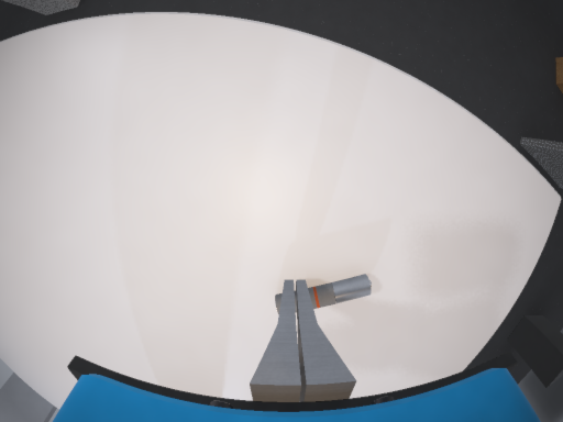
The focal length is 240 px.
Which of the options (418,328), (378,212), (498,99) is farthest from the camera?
(498,99)

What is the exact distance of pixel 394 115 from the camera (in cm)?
8.7

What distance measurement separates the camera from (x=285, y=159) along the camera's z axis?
0.093 metres

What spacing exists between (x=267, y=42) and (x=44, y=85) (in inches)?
5.25

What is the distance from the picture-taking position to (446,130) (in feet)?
0.288

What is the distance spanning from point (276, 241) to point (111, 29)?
5.26 inches

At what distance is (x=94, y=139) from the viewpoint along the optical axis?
0.089 m

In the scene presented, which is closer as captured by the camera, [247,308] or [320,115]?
[320,115]

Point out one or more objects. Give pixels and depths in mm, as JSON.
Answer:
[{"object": "battery", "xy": [334, 292], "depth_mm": 101}]

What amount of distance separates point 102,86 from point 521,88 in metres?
1.555

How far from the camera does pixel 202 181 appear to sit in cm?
9.6

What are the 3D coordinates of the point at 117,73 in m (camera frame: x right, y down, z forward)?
(-0.076, -0.064, 0.080)

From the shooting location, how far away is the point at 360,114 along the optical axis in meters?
0.087

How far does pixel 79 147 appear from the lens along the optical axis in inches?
3.52

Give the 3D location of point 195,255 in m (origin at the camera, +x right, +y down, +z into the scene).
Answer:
(-0.040, 0.021, 0.106)

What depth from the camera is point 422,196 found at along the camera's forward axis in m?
0.097

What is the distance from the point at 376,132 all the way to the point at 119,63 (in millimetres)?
120

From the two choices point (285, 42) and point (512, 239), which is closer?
point (285, 42)
